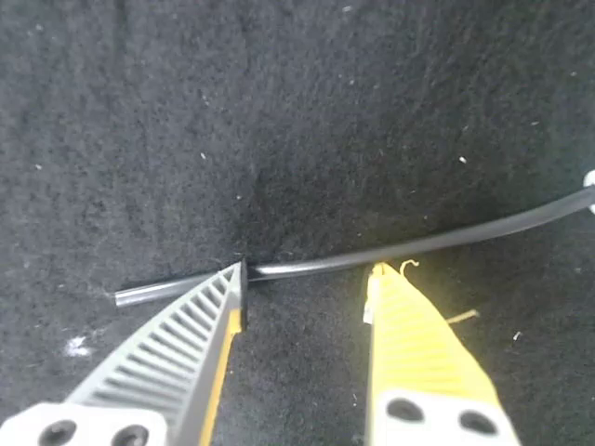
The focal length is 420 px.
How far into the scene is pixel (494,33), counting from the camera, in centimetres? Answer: 9.9
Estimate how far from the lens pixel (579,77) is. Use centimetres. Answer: 10.3
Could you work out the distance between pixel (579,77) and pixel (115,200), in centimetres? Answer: 11.9
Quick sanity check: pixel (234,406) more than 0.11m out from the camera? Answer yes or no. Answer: yes
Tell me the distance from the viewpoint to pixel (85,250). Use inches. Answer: 4.5
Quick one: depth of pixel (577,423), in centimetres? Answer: 14.2
